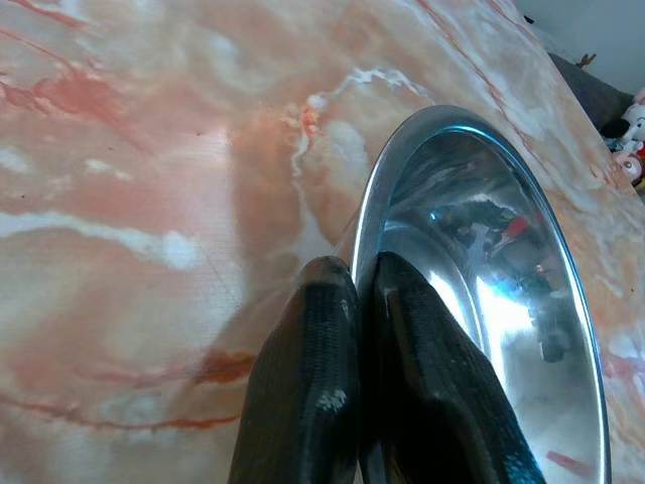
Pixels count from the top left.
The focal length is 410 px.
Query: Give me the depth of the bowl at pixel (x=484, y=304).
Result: ~19.4 centimetres
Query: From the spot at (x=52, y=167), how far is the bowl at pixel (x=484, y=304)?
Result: ~18.7 centimetres
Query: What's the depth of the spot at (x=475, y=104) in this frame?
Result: ~34.9 centimetres
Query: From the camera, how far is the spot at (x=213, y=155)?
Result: ~18.3 centimetres
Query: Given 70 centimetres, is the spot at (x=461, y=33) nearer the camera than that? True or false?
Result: true
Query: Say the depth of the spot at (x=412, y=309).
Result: ~7.1 centimetres
